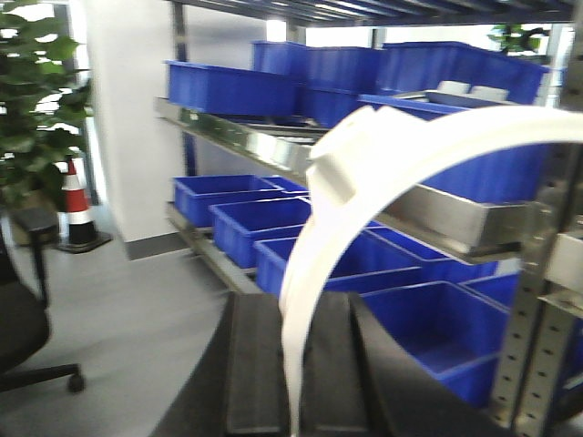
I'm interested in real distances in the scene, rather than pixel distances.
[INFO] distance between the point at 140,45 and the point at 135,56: 0.06 m.
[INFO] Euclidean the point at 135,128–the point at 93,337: 1.04 m.
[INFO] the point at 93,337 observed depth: 1.95 m.
